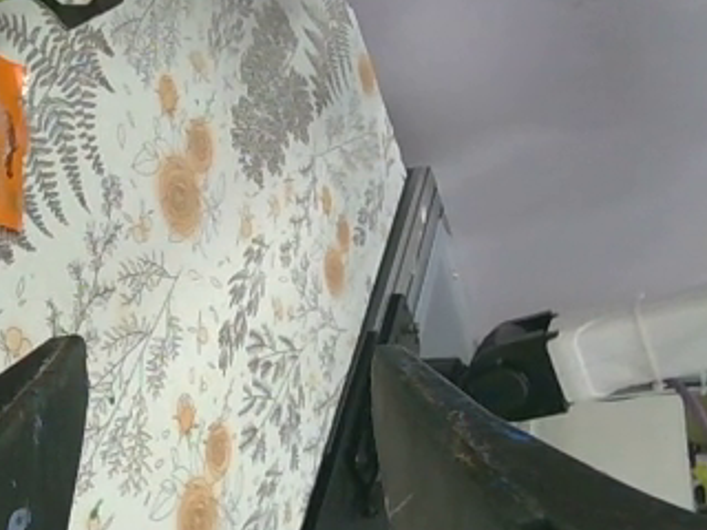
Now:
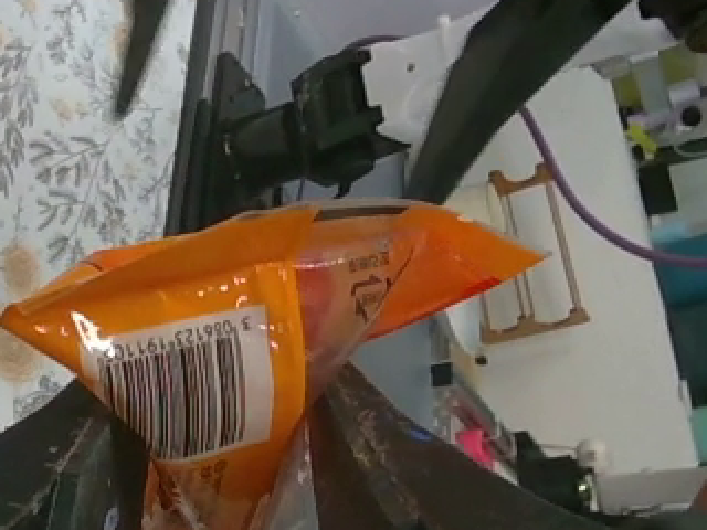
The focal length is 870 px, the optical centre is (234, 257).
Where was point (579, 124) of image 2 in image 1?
[647, 448]
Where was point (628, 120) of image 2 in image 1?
[696, 458]
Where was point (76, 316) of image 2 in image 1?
moved
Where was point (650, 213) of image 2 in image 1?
out of view
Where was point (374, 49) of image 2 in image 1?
[562, 333]
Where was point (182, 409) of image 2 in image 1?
moved
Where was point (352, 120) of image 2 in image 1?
[525, 393]
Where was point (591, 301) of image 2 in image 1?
out of view
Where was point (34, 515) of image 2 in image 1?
on the gripper
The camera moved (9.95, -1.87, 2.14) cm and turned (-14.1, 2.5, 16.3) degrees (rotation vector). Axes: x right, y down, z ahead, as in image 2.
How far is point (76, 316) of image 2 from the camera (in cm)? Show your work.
In image 1: it moved, so can't triangulate
Depth by eye: about 11.7 cm
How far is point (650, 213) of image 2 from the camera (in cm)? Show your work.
In image 1: out of view, so can't triangulate
Depth by eye: about 281.1 cm
